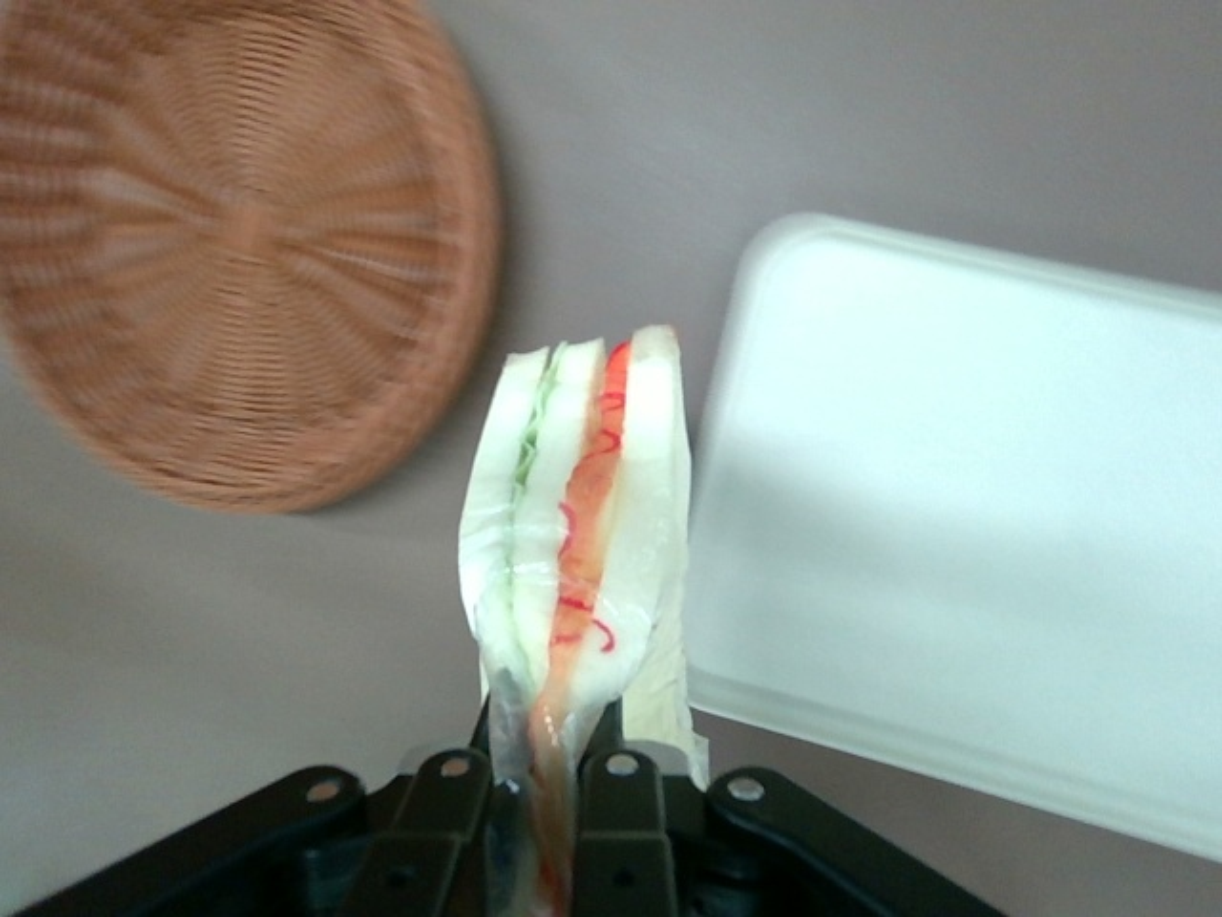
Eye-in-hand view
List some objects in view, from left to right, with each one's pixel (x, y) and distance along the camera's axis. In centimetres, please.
brown wicker basket: [249, 247]; 40.5 cm
white plastic tray: [957, 518]; 37.7 cm

